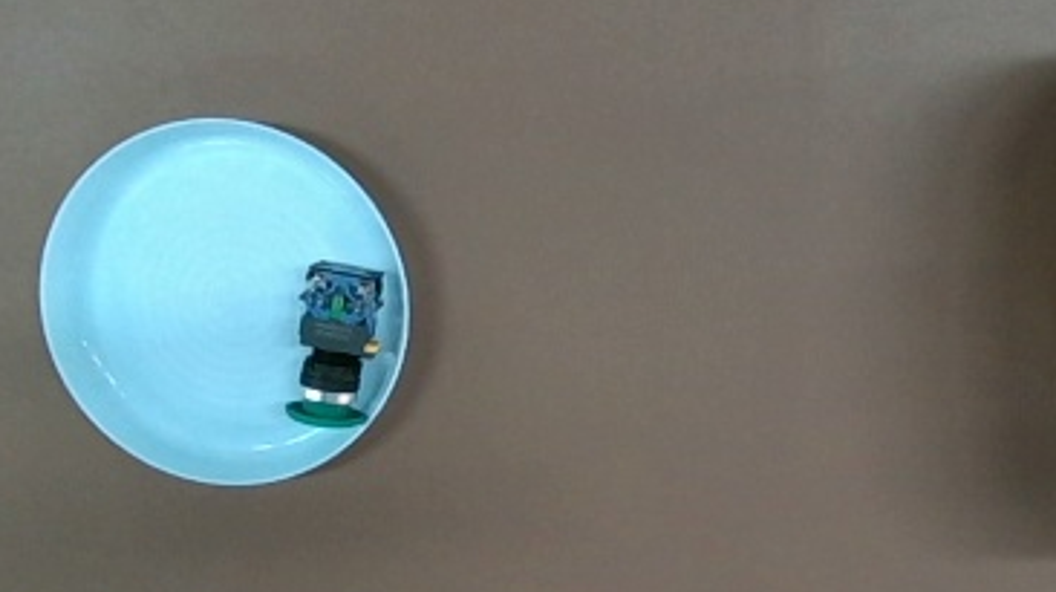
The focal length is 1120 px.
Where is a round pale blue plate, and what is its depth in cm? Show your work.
Pixel: (183, 246)
Edge pixels: (41, 301), (405, 301)
Span in pixels = 405 - 41 = 364 px
True span ≈ 18.3 cm
Distance = focal length × true span / span in pixels = 1120 × 18.3 / 364 = 56.3 cm
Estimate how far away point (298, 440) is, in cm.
57.3
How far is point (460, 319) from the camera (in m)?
0.567
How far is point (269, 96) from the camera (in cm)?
54.9
